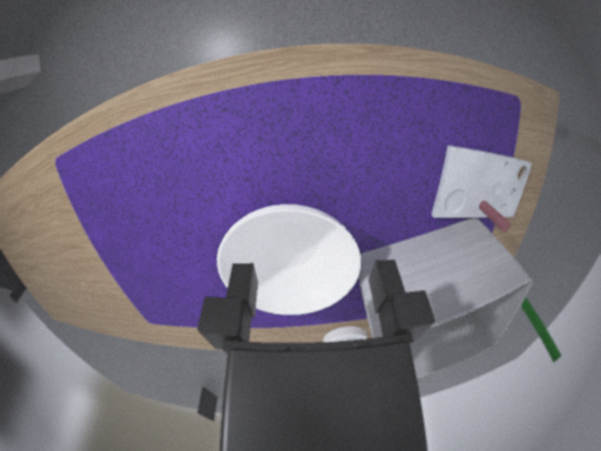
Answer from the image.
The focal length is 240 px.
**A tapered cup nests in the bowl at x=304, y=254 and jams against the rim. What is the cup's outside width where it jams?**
15.8 centimetres

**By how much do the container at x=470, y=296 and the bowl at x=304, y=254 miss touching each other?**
1.3 centimetres

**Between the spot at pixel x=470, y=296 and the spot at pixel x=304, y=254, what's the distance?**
21.1 centimetres

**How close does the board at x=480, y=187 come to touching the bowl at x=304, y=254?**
12.0 centimetres

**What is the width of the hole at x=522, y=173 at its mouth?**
2.5 centimetres

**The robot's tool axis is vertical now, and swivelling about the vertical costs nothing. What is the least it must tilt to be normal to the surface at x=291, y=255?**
0 degrees

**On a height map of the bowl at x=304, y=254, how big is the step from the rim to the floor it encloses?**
4.8 centimetres

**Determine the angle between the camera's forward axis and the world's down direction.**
33 degrees

